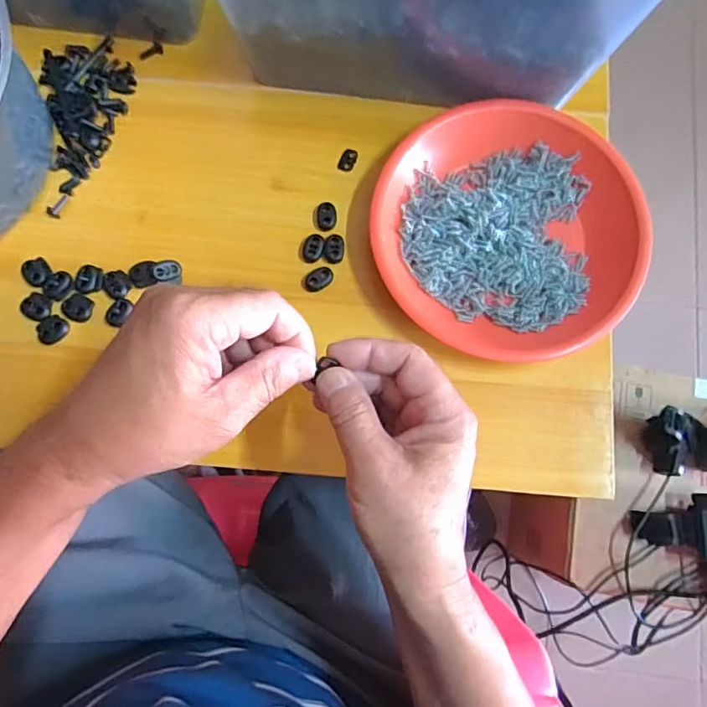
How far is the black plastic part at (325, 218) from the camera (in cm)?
39.4
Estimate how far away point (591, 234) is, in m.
0.366
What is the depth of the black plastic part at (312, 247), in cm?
38.8
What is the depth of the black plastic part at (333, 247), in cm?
38.9
